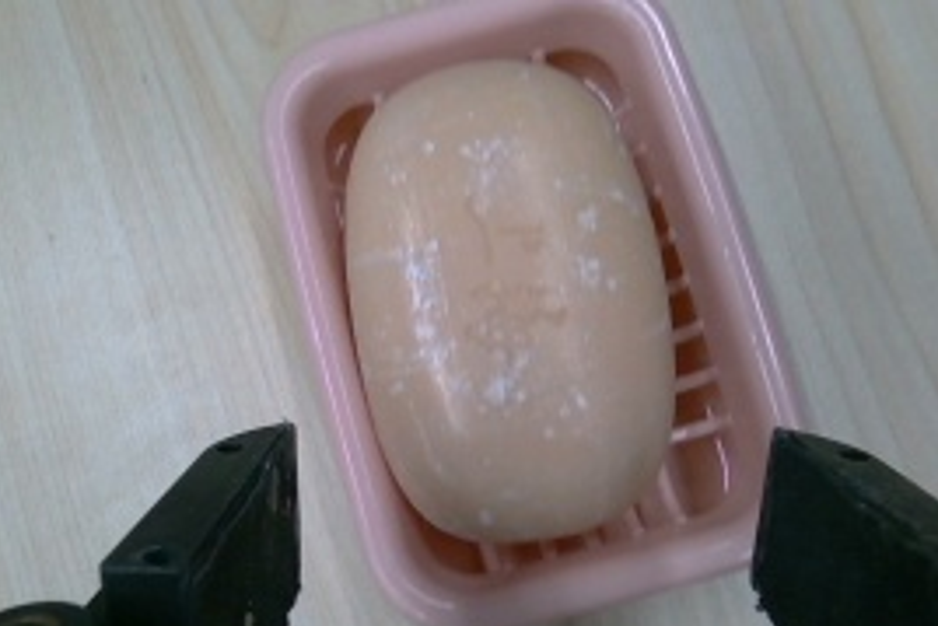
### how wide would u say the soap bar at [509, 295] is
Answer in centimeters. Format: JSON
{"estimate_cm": 5.6}

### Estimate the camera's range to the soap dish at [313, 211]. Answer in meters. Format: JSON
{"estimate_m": 0.148}

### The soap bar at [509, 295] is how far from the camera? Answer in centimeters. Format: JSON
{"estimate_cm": 13.3}

